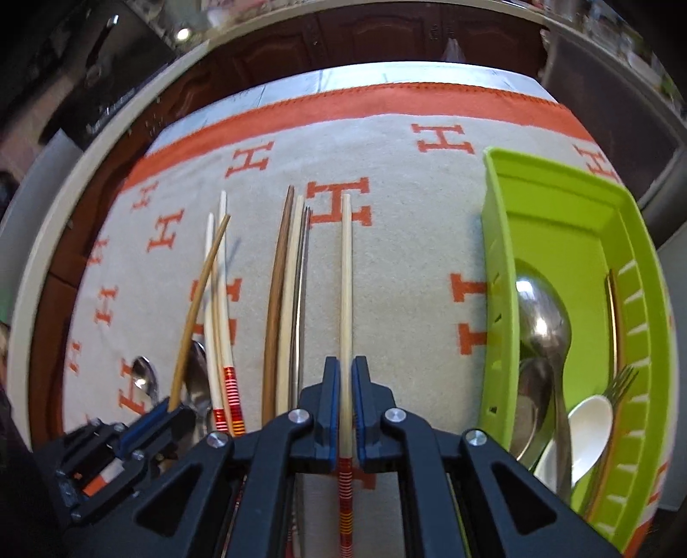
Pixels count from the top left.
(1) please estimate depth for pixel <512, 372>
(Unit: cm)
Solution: 7.3
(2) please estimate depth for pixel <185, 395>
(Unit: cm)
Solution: 13.7
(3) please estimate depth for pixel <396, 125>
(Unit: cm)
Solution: 19.1
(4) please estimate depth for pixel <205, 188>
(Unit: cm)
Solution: 21.3
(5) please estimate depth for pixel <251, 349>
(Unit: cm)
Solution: 14.6
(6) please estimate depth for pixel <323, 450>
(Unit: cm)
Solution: 7.0
